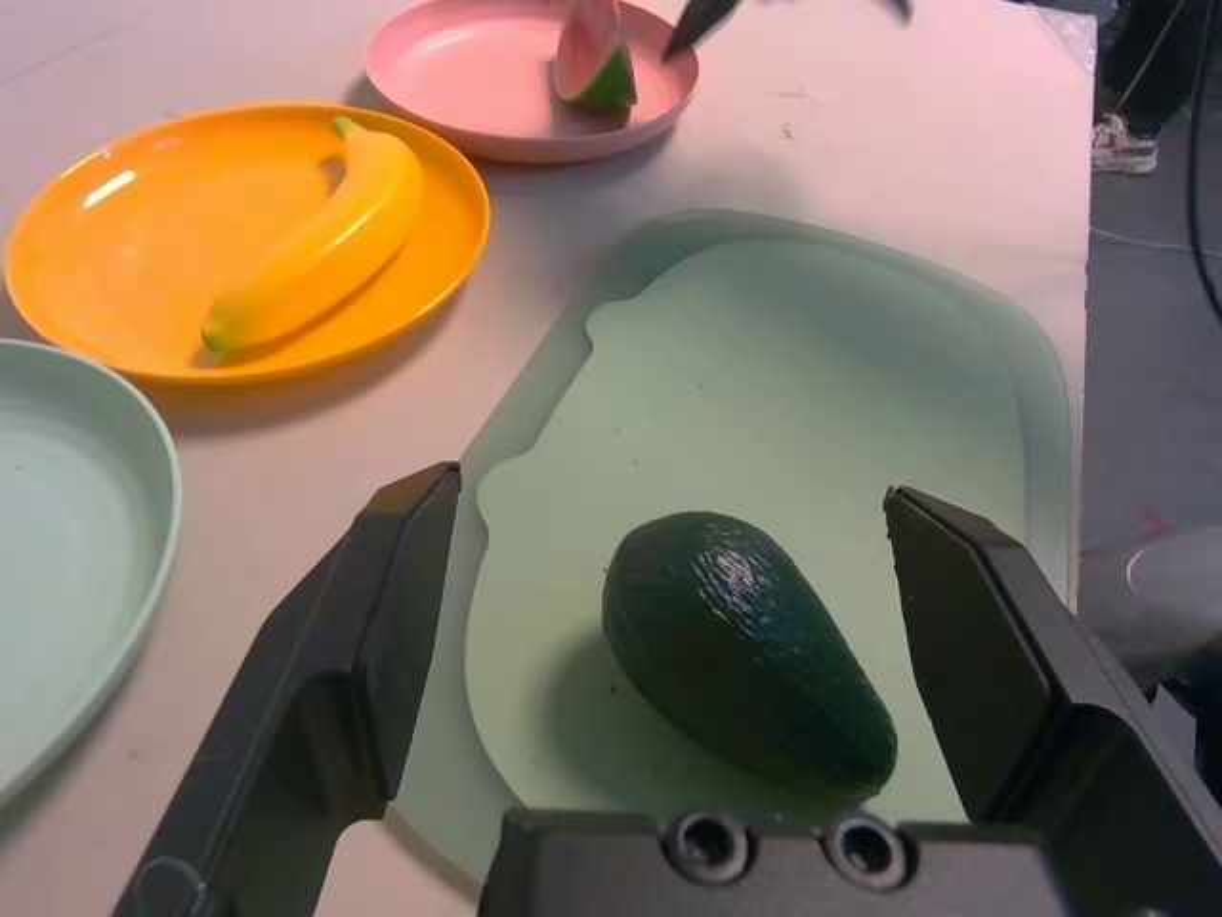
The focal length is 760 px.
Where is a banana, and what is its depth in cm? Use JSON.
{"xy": [333, 253], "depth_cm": 29.9}
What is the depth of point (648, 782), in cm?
19.5
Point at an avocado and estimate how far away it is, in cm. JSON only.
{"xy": [718, 629], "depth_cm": 16.8}
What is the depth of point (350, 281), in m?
0.31
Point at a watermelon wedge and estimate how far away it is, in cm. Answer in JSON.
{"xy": [592, 71], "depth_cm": 39.5}
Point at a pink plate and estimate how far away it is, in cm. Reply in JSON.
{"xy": [464, 65], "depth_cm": 44.8}
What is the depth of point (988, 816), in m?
0.09
